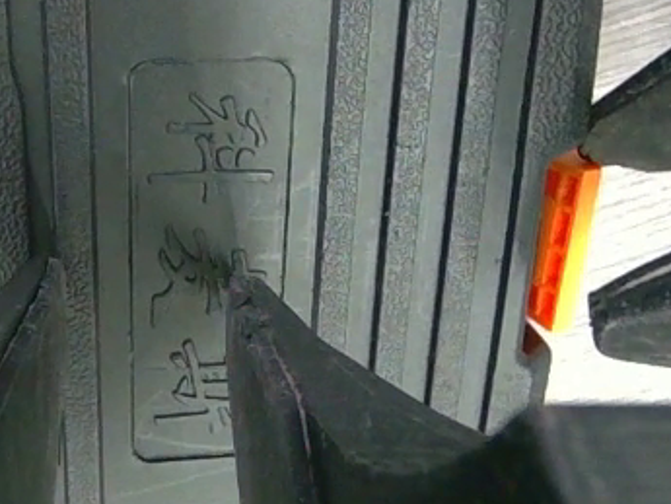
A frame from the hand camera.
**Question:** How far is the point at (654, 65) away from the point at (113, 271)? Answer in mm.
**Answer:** 103 mm

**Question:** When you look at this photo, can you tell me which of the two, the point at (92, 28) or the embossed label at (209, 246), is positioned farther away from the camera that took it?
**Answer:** The embossed label at (209, 246)

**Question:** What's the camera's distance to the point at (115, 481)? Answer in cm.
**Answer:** 16.1 cm

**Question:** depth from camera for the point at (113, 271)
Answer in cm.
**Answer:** 14.4 cm

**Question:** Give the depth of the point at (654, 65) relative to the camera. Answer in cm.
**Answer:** 16.1 cm

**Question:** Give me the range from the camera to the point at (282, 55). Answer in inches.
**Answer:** 5.5 in

